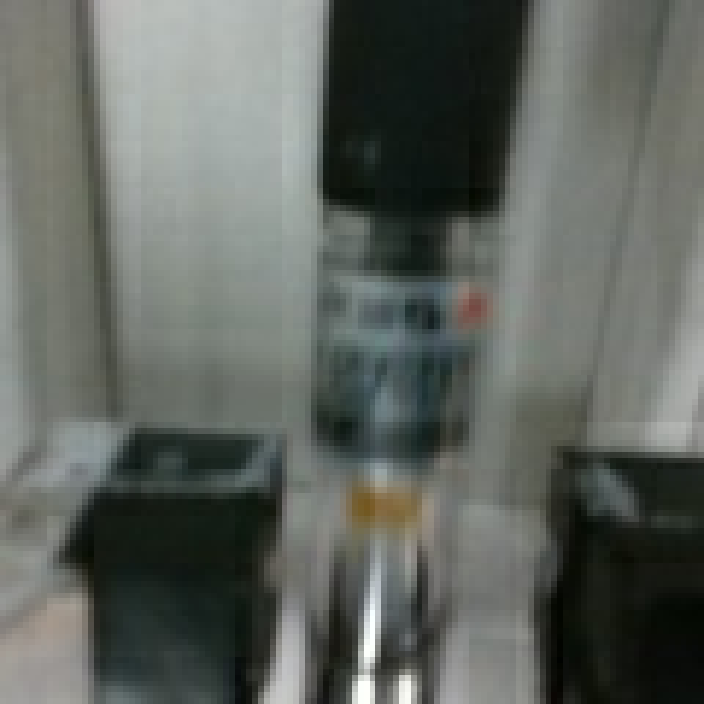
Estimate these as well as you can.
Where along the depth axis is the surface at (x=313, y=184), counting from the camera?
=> Roughly 0.085 m.
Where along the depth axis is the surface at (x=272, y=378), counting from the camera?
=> Roughly 0.094 m.
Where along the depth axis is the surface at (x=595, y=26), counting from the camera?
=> Roughly 0.078 m.
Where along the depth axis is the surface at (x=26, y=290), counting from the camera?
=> Roughly 0.079 m.
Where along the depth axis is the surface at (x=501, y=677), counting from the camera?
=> Roughly 0.111 m.
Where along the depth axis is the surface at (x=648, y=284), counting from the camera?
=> Roughly 0.077 m.
